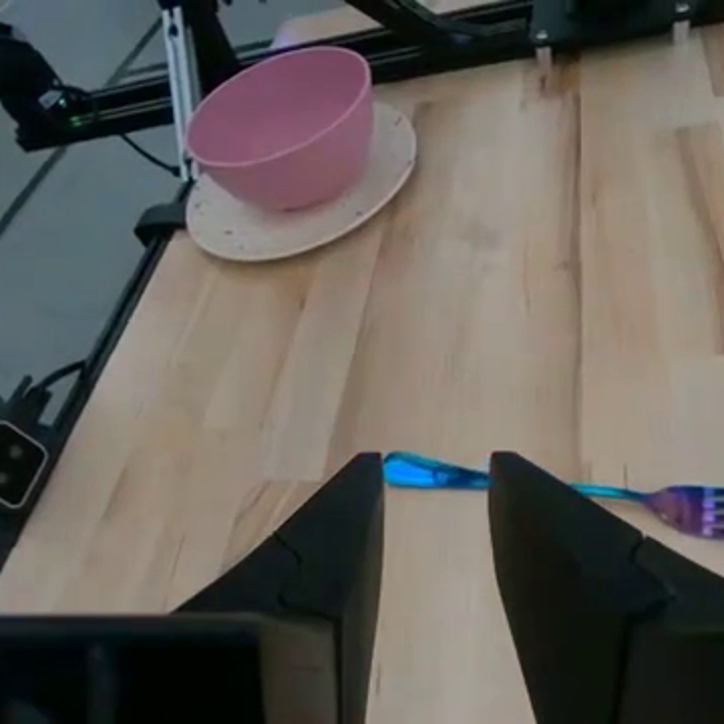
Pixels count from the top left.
Is the gripper to the right or left of the round off-white plate at (242, 232) in the image?
a) left b) right
b)
With a forward move of 110 centimeters, do the fingertips end up beyond where they'd be level with the round off-white plate at (242, 232)?
a) No b) Yes
b)
